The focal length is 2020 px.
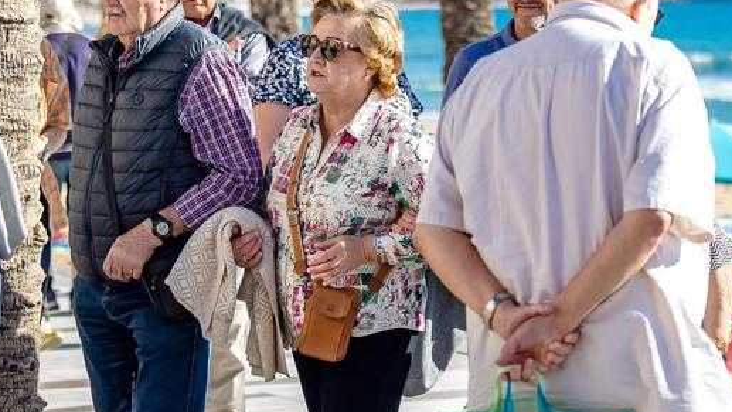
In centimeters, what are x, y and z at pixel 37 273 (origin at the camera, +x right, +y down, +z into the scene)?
(-105, 22, 640)

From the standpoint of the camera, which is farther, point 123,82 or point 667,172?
point 123,82

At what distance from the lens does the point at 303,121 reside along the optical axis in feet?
18.4

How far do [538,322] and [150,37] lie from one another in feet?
6.38

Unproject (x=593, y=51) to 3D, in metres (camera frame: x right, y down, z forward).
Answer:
(0.47, -0.32, 4.14)

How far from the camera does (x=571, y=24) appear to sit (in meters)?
4.22

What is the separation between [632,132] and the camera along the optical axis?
4.13 m

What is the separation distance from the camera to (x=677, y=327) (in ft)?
13.7

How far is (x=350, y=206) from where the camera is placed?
17.8 ft

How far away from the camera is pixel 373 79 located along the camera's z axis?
217 inches

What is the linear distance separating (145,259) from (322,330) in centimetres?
57

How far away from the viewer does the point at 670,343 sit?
4.17 metres

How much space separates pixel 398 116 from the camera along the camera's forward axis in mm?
5448

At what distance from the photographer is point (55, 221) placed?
39.2 ft

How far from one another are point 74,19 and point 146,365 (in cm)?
615

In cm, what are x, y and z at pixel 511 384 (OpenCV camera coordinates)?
(30, 37, 418)

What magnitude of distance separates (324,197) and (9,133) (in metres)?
1.40

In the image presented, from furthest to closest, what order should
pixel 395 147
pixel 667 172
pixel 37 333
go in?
pixel 37 333
pixel 395 147
pixel 667 172

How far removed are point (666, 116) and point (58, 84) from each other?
726 cm

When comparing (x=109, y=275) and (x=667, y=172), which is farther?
(x=109, y=275)

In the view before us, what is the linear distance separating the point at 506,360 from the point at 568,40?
67 centimetres

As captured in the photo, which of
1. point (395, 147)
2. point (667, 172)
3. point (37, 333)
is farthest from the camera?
point (37, 333)

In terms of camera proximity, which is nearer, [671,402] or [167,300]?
[671,402]
